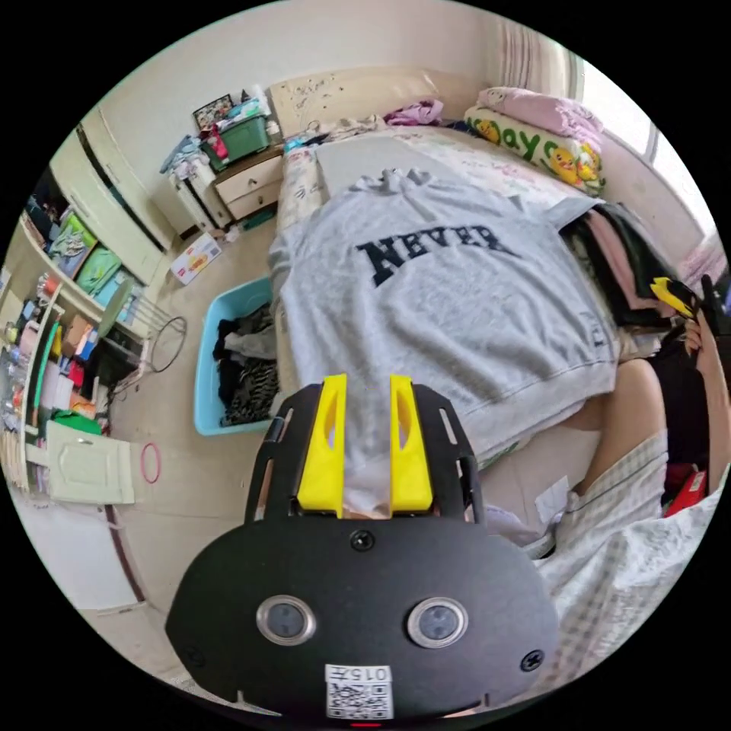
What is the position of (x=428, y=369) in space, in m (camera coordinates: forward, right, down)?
(0.290, 0.085, -0.005)

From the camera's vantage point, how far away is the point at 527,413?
0.829ft

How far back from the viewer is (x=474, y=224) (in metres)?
0.396

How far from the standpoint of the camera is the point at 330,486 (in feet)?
0.214

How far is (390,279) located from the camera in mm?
353

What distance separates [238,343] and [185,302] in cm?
108.8

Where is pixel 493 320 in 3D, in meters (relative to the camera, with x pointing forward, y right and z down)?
(0.306, 0.205, -0.085)

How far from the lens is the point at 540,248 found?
13.92 inches

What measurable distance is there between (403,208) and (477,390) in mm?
469

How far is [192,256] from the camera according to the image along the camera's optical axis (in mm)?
1143

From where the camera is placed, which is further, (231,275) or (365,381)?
(231,275)

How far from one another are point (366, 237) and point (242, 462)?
935 millimetres

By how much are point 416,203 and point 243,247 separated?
4.659 feet

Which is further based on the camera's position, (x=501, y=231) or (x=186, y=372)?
(x=186, y=372)

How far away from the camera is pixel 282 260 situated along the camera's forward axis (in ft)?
1.478

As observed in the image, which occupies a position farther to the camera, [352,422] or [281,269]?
[281,269]

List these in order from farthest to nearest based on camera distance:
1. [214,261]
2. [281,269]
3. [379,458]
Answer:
[214,261] > [281,269] > [379,458]

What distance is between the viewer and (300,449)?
77mm

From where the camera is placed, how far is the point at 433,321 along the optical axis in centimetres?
31.7

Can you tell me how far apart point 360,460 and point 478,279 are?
1.189 ft

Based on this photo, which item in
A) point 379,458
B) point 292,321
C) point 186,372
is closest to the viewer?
point 379,458

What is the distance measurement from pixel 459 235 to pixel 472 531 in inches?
20.05

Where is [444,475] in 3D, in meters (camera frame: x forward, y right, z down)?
(0.068, 0.027, 0.036)
